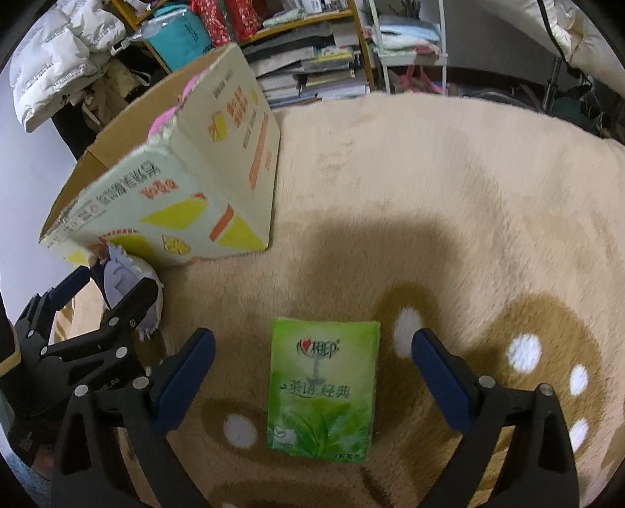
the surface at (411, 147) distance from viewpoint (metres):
0.177
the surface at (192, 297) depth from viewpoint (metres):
0.176
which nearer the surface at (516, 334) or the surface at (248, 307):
surface at (516, 334)
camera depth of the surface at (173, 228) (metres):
0.137
